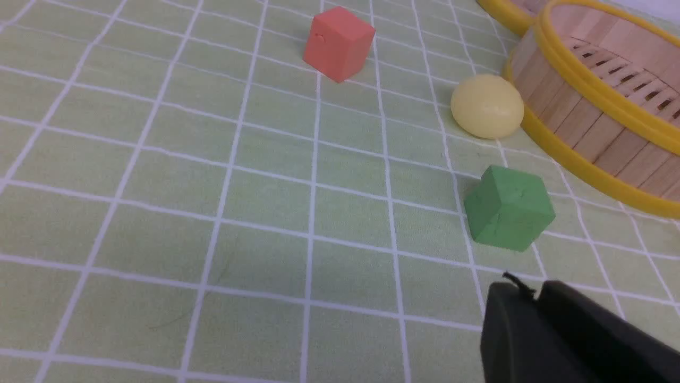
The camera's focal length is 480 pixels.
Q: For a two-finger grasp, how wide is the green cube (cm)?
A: roughly 5.3 cm
